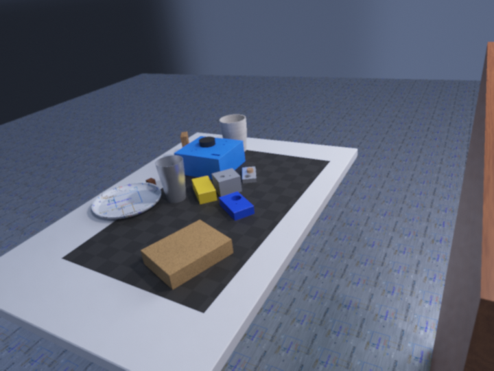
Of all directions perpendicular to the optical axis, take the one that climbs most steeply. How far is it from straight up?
roughly 28 deg

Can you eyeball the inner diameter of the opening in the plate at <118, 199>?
roughly 18 cm

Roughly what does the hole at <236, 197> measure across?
roughly 3 cm

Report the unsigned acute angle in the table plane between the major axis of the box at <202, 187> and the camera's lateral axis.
roughly 72 deg

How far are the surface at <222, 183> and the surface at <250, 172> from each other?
roughly 13 cm

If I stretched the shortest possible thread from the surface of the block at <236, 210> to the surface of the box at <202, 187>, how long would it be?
roughly 3 cm

